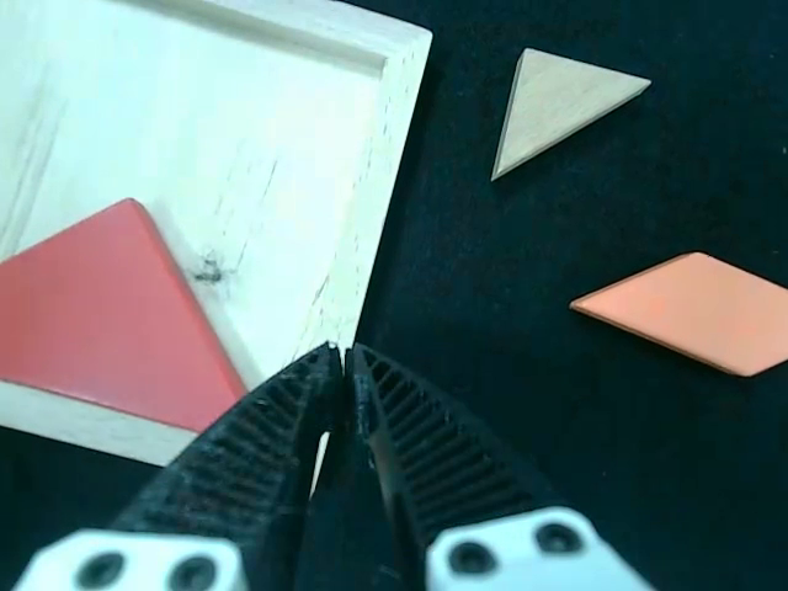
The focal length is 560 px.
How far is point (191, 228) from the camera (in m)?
0.149
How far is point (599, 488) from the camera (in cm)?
15.1
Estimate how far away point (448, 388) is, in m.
0.150
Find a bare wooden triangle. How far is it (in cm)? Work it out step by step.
Location: (560, 105)
Opposite edges: (523, 50), (572, 133)
Size in the image = √((572 - 523)² + (133 - 50)²) = 96 px
Physical size ≈ 2.6 cm
Depth = focal length · physical size / size in the image = 560 · 2.6 / 96 = 15.2 cm
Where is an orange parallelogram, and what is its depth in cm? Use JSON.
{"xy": [690, 310], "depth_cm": 14.6}
